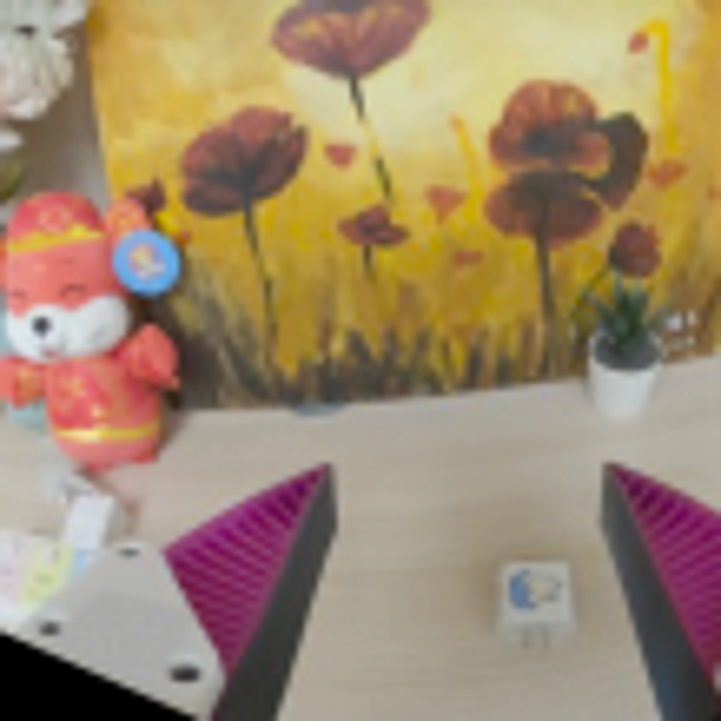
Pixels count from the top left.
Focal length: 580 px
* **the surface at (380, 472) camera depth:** 44 cm.
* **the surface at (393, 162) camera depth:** 38 cm.
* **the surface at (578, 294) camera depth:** 42 cm.
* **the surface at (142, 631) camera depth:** 9 cm.
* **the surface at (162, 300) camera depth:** 46 cm.
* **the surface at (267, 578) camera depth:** 11 cm.
